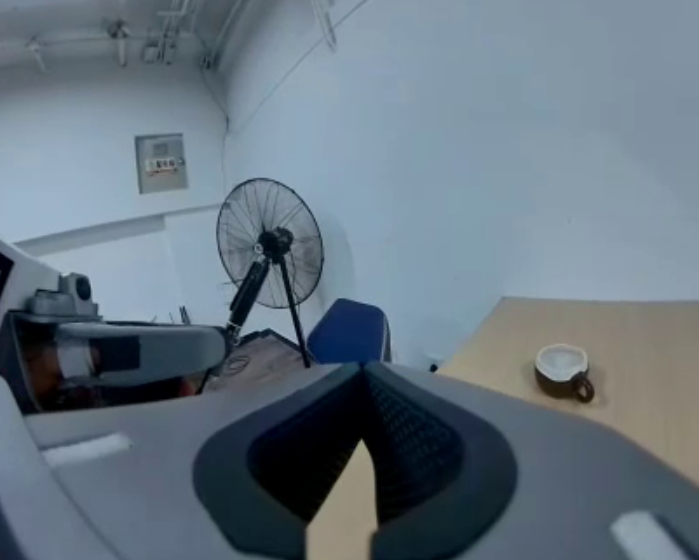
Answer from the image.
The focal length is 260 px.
Point [213, 283] is further than the cup near [565, 368] by how much?
1) 227 cm
2) 433 cm
1) 227 cm
Estimate the distance that separates point [213, 283] and the cup near [565, 368].
1) 292 cm
2) 151 cm
1) 292 cm
How much farther away does point [359, 280] sit than point [440, 68]?
1) 143 cm
2) 575 cm
3) 286 cm
4) 71 cm
4) 71 cm
In this photo, does point [346, 246] lie less than 80 cm from the point the shot was taken from?
1) No
2) Yes
1) No
Find the depth of point [194, 252].
1) 251 cm
2) 138 cm
1) 251 cm
What's the distance to point [154, 112] from the camera position?
1) 197 cm
2) 375 cm
1) 197 cm
I want to know how far point [166, 198] is from the camera.
1) 448 cm
2) 224 cm
2) 224 cm
If you stretched a string from point [166, 198] straight to point [154, 112], how long would it be?
1) 89 cm
2) 483 cm
3) 275 cm
4) 157 cm
1) 89 cm
